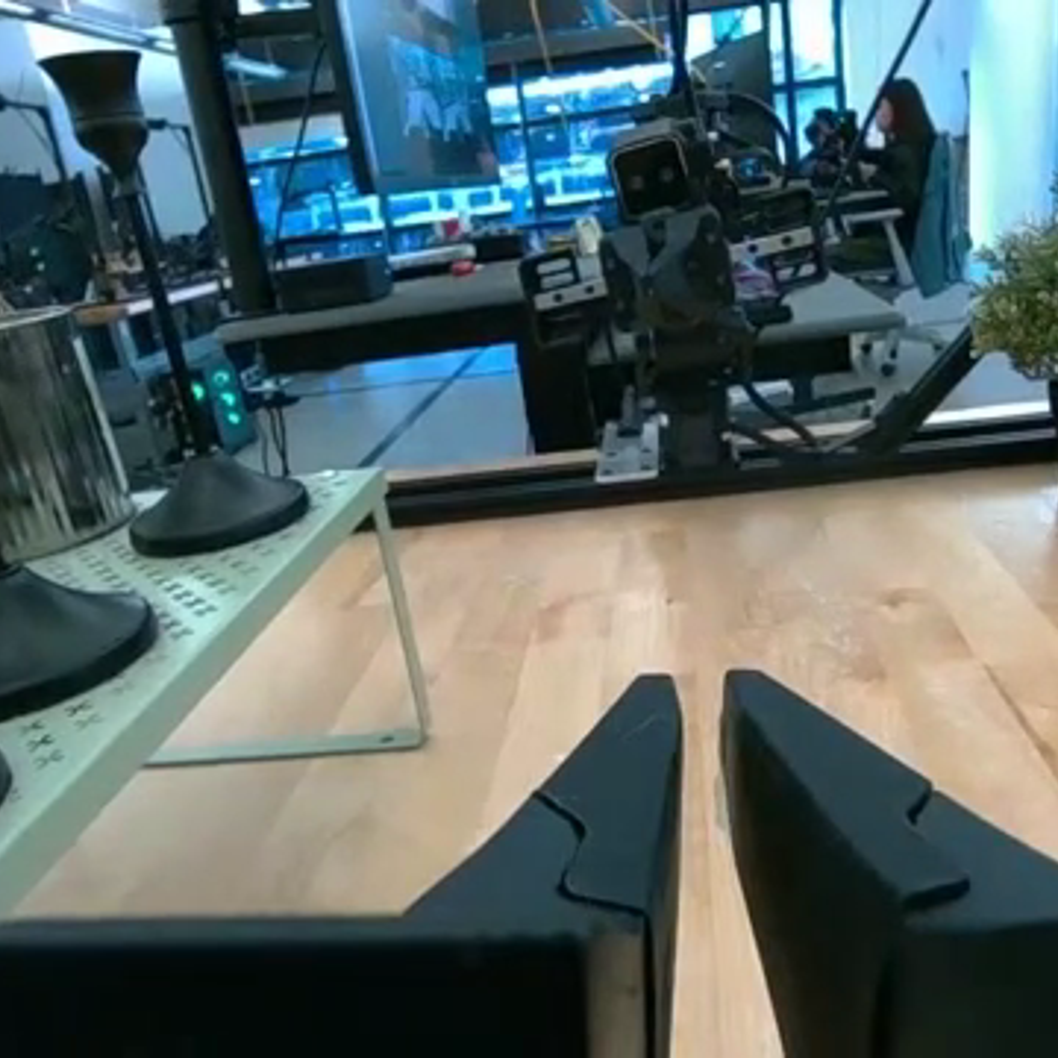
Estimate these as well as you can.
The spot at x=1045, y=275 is 15.4 cm above the table.
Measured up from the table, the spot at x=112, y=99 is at 29.5 cm.
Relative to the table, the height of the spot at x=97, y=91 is 29.7 cm.
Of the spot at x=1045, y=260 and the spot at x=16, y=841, the spot at x=16, y=841 is lower.
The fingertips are 19.3 cm off the table.
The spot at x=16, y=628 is 15.9 cm above the table.
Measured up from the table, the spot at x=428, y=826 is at 0.0 cm.
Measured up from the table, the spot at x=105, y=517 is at 14.6 cm.
